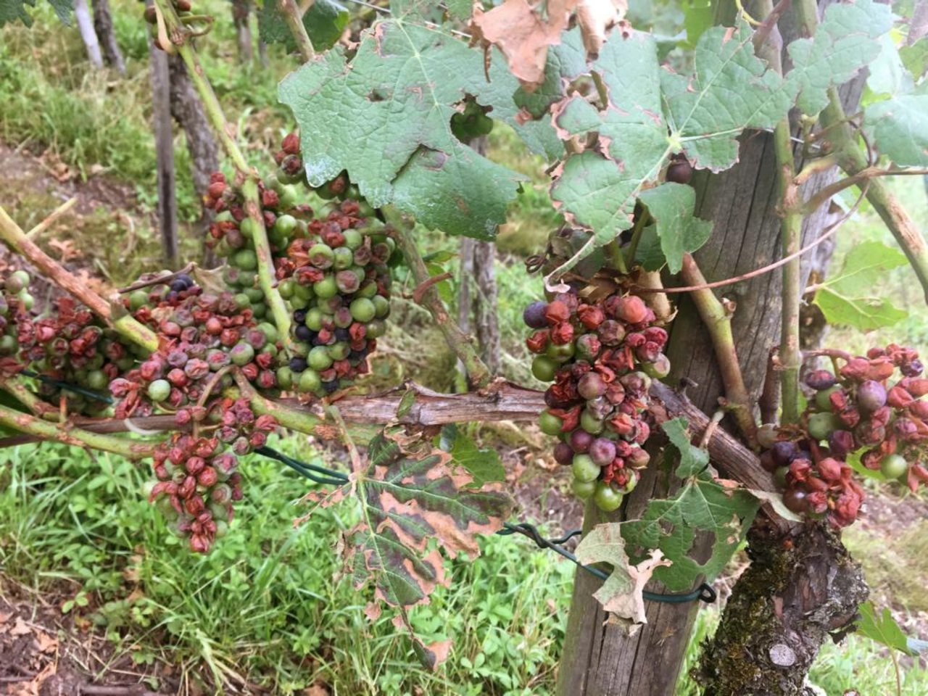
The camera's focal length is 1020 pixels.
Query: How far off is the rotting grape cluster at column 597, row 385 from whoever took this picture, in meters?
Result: 0.590 m
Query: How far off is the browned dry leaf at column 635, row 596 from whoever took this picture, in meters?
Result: 0.615 m
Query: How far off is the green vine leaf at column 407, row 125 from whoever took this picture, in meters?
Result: 0.623 m
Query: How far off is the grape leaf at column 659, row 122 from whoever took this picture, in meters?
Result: 0.552 m
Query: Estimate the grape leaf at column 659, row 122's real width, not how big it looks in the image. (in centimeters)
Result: 13.4 cm
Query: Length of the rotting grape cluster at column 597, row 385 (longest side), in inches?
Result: 5.2 in
